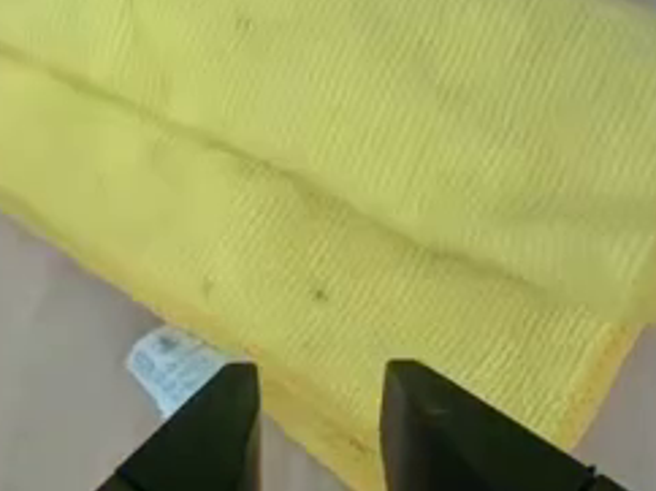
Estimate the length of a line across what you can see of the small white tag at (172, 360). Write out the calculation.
Actual span ≈ 1.8 cm
Edge pixels: (141, 390), (194, 340)
Apparent span = √((194 - 141)² + (390 - 340)²) = 73 px
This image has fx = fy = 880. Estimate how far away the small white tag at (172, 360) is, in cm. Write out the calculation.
Depth = focal length × actual span / apparent span = 880 × 1.8 / 73 = 21.7 cm
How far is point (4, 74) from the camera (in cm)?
22.8
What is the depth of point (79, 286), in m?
0.22
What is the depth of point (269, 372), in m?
0.21
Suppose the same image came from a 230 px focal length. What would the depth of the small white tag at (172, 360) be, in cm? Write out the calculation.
Depth = focal length × actual span / apparent span = 230 × 1.8 / 73 = 5.7 cm
